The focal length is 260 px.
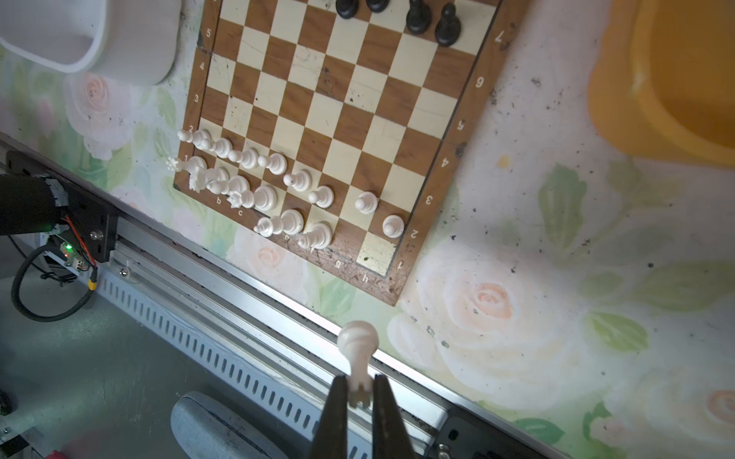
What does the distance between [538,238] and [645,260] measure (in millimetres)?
61

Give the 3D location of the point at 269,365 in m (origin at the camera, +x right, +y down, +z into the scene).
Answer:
(-0.096, 0.121, 0.272)

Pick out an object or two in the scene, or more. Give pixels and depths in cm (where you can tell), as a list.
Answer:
- yellow tray (676, 79)
- board (338, 100): 19.2 cm

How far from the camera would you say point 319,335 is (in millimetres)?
249

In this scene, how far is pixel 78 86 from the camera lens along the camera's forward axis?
294mm

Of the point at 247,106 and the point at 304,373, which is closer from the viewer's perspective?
the point at 247,106

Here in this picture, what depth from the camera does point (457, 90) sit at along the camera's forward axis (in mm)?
168

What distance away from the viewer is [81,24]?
10.74 inches

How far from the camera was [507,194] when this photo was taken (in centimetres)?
18.2

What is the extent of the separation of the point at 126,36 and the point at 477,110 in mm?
273

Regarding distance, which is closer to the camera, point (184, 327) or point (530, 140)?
point (530, 140)

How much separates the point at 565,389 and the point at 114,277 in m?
0.487

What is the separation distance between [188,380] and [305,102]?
0.327 m

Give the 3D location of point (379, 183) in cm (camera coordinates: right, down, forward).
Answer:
(1.4, -4.1, 19.2)

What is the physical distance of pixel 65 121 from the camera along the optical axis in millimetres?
309

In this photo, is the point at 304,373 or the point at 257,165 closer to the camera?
the point at 257,165

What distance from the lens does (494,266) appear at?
7.53 inches

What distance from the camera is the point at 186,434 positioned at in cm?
27.6
